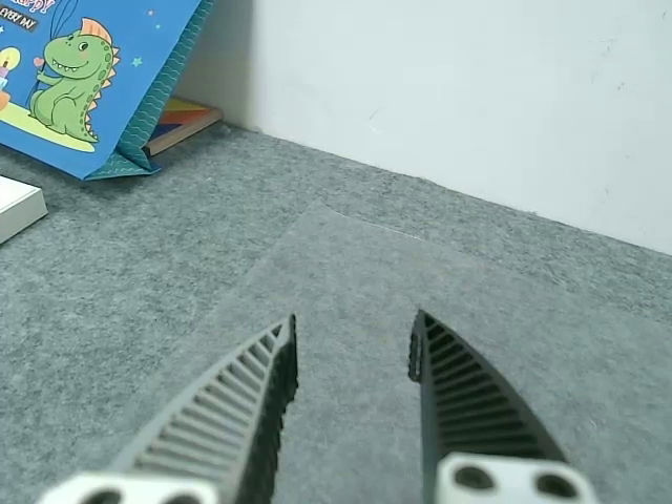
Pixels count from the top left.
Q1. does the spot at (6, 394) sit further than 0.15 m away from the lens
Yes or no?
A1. yes

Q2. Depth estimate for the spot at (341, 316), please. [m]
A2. ~0.313 m

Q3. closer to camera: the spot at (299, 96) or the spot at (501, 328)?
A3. the spot at (501, 328)

